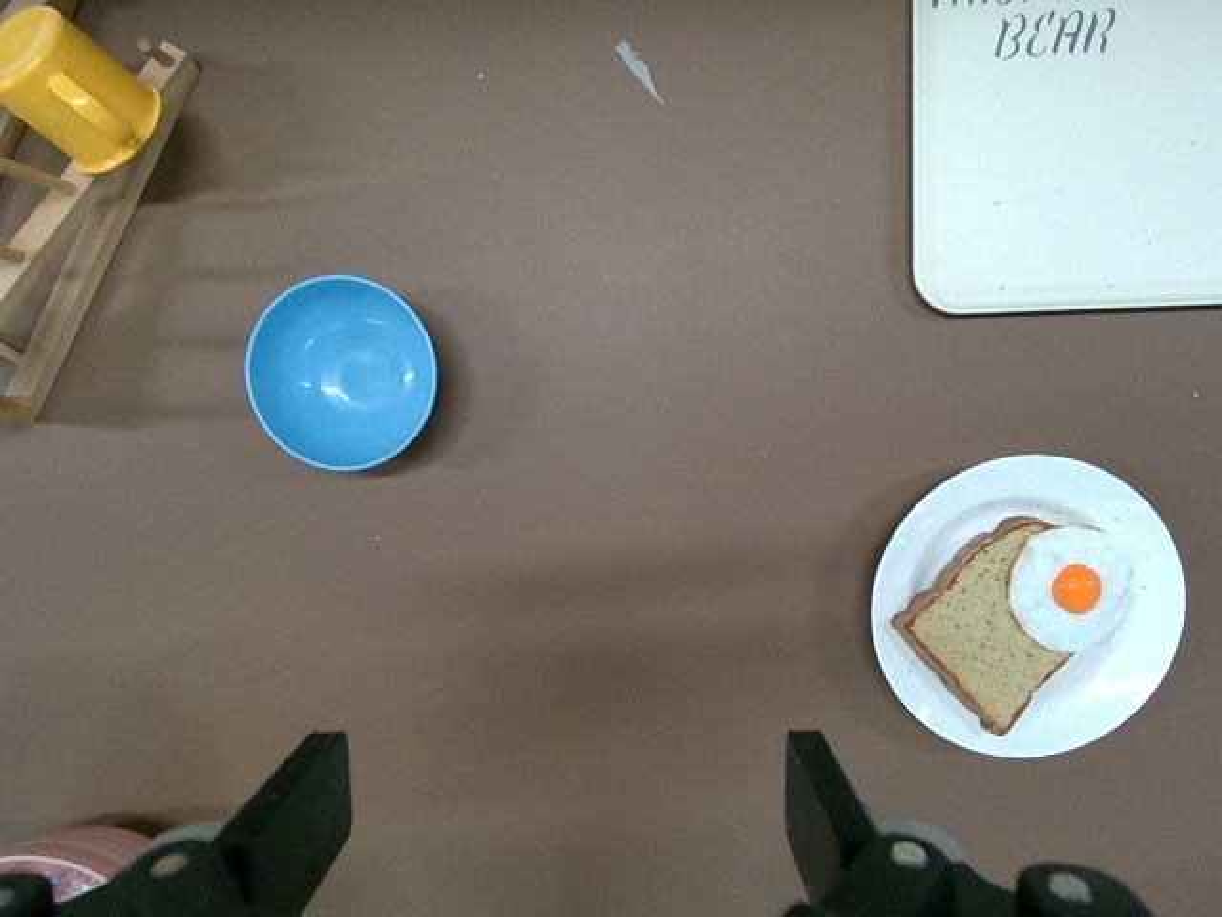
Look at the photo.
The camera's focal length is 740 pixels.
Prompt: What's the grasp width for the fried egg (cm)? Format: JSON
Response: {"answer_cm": 8.2}

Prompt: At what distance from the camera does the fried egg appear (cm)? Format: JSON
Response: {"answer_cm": 51.8}

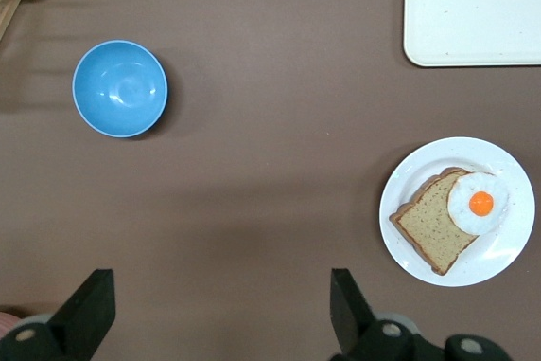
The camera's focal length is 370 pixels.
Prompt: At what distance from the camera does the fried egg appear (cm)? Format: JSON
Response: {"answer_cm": 51.9}

